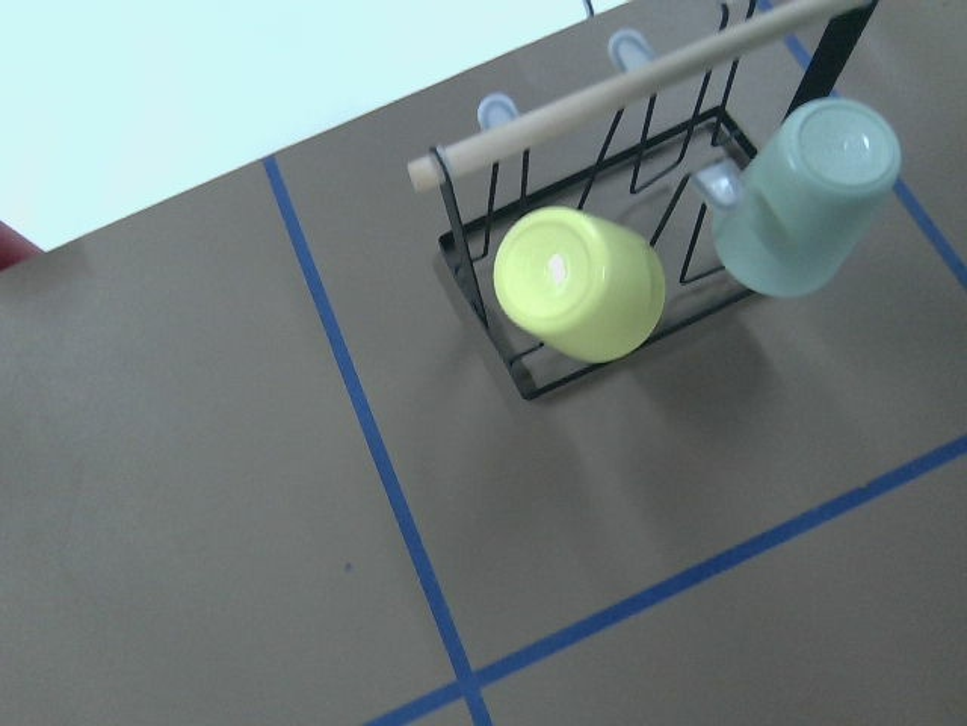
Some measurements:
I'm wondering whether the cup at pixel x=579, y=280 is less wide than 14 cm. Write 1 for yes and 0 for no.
1
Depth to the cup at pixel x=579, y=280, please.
About 32.9 cm.
